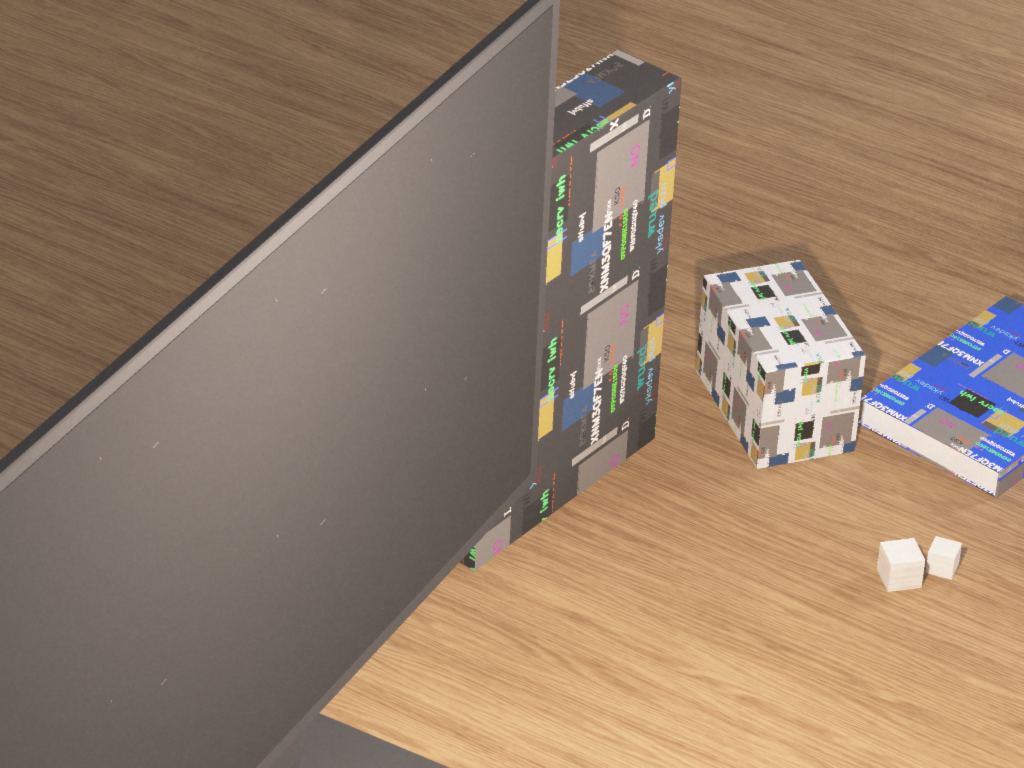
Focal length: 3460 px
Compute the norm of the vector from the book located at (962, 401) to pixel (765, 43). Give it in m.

approximately 0.52 m

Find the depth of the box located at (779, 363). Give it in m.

approximately 2.30 m

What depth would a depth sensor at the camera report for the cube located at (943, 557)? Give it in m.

approximately 2.25 m

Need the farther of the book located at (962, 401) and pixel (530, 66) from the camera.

the book located at (962, 401)

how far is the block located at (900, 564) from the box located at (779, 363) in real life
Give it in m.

approximately 0.16 m

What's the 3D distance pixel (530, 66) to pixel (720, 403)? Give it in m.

approximately 0.49 m

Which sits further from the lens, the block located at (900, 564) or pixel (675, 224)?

pixel (675, 224)

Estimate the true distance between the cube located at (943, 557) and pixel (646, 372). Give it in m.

approximately 0.24 m

